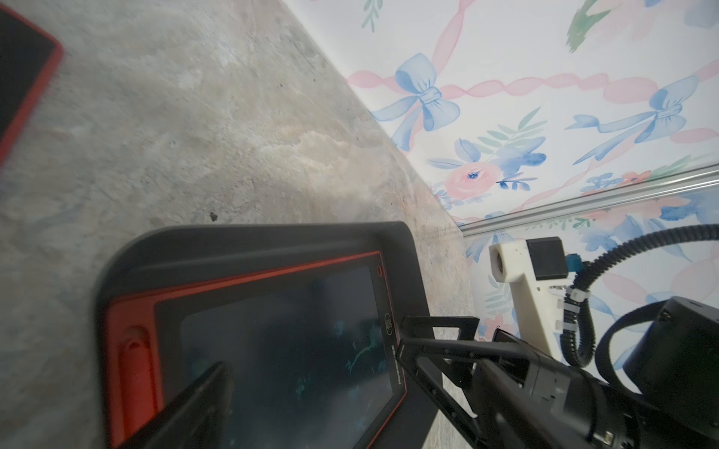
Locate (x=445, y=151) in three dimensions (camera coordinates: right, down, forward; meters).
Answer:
(0.182, -0.145, 0.502)

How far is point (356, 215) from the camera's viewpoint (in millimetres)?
283

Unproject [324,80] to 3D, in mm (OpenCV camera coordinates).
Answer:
(-34, -157, 285)

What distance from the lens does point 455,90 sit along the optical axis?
383mm

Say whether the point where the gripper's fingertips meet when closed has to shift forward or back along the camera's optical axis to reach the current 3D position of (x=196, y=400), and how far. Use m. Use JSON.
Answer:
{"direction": "back", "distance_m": 0.023}

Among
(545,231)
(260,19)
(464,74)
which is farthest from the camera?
(545,231)

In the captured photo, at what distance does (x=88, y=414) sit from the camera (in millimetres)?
96

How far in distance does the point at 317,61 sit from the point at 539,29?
277 millimetres

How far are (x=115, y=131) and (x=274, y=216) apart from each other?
9.4 centimetres

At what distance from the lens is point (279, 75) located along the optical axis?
22.4 cm

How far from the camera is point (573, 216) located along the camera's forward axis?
655 millimetres

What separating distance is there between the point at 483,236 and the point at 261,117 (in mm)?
725

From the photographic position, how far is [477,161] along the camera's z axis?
1.733 feet

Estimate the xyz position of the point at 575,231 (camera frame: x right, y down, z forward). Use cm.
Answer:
(56.9, 0.5, 64.6)

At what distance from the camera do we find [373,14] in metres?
0.292

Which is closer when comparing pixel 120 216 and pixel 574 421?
pixel 120 216

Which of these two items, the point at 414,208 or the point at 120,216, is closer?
the point at 120,216

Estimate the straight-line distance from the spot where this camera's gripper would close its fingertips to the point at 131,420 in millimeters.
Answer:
99

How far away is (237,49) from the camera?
19.2 cm

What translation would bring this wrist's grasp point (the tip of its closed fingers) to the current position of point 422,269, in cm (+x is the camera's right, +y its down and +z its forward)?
(11.1, 1.2, 31.7)

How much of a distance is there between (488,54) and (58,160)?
0.428 m

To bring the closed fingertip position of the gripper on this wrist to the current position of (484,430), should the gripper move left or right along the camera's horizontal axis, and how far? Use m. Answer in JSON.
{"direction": "right", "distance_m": 0.046}

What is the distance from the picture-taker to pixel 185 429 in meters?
0.068

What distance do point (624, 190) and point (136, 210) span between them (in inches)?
34.92

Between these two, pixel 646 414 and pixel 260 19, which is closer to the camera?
pixel 646 414

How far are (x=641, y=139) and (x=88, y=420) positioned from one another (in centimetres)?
77.9

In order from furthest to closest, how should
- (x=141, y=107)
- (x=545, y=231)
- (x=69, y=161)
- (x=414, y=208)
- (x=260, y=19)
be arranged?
1. (x=545, y=231)
2. (x=414, y=208)
3. (x=260, y=19)
4. (x=141, y=107)
5. (x=69, y=161)
